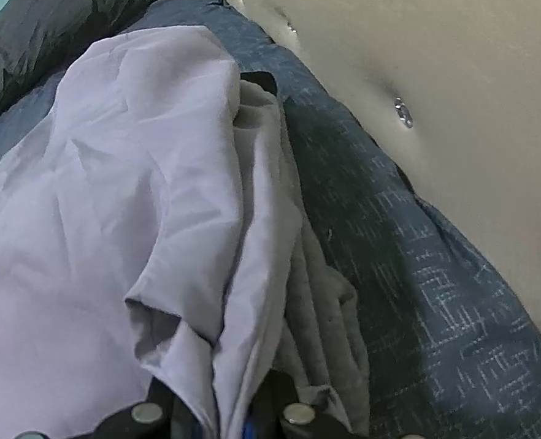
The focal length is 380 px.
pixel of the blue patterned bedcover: (437, 254)
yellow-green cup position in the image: no yellow-green cup in view
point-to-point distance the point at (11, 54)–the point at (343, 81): 0.86 meters
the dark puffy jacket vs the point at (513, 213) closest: the point at (513, 213)
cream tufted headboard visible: 1
